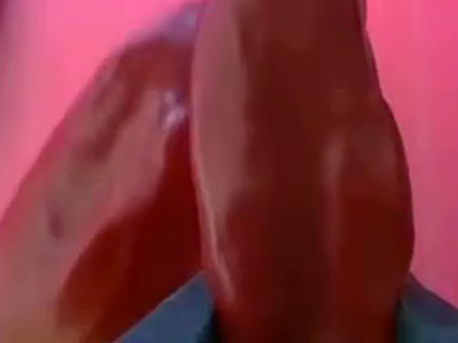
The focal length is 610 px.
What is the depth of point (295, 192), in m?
0.083
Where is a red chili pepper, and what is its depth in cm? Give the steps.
Location: (301, 160)
Endpoints: (199, 207), (409, 186)
Apparent size = sqrt((409 - 199)**2 + (207 - 186)**2) = 211 px
Real size ~ 3.0 cm
Depth = focal length * real size / apparent size = 610 * 3.0 / 211 = 8.7 cm
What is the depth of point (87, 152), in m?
0.135
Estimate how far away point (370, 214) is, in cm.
8.5
